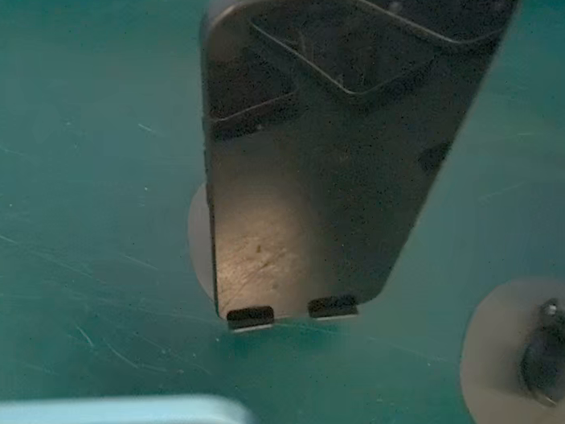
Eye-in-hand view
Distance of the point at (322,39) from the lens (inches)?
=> The depth is 5.2 in.
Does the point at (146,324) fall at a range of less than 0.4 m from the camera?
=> Yes.
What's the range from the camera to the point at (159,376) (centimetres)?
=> Somewhere near 24.9 cm.
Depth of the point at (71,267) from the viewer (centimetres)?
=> 26.4 cm from the camera.
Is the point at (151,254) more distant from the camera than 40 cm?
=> No.
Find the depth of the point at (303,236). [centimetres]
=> The camera is 18.9 cm from the point at (303,236).
